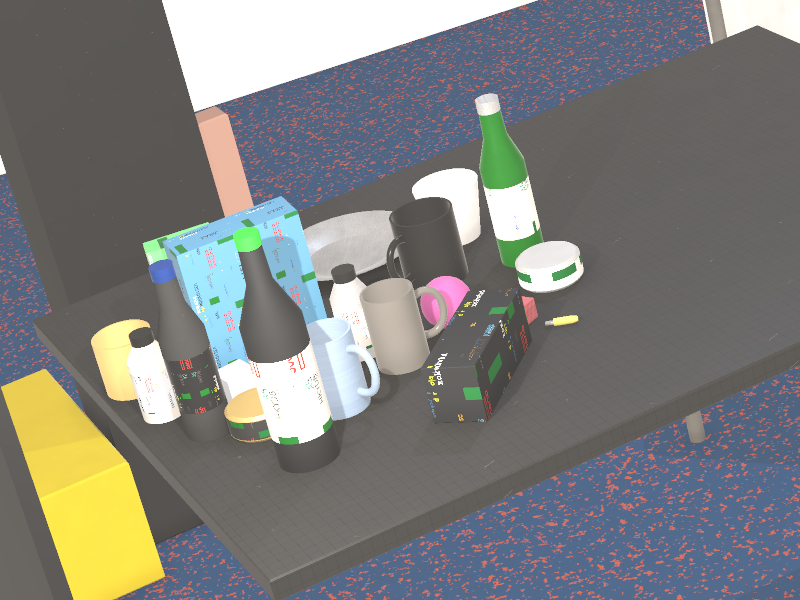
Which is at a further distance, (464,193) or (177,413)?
(464,193)

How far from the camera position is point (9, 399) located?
4.926 m

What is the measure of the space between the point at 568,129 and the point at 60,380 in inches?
77.14

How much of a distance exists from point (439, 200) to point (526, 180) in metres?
0.126

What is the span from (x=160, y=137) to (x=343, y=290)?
51.88 inches

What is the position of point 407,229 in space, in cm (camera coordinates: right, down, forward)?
(1.0, -9.1, 344.3)

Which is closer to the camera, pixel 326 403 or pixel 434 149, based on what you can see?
pixel 326 403

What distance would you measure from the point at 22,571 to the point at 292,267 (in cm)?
58.0

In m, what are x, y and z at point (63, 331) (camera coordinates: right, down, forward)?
(-0.462, 0.043, 3.641)

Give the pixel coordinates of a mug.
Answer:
(399, 324)

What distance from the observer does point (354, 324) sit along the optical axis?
3.328m

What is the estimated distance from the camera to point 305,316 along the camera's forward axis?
11.032ft

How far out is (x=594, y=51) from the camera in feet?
21.163

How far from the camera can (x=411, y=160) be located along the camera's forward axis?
20.066 ft

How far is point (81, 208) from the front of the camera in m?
4.542

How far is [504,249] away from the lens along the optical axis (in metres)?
3.483

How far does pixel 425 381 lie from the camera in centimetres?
313.6
